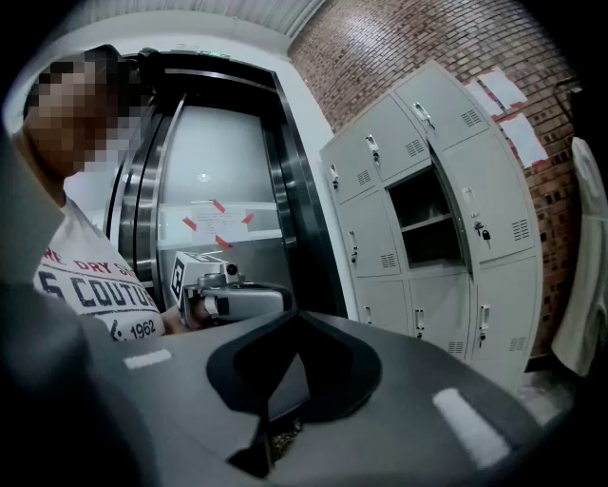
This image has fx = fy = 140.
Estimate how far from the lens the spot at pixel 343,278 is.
About 0.825 meters.
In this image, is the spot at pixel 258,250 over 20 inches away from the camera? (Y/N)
Y.
